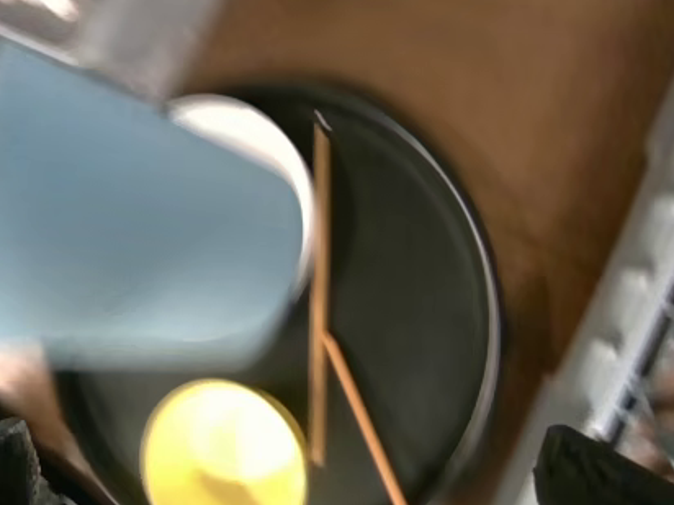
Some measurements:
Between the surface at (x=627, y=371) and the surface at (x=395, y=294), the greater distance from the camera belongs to the surface at (x=395, y=294).
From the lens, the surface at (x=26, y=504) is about 8.8 cm away.
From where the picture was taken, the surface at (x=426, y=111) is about 38.4 cm away.
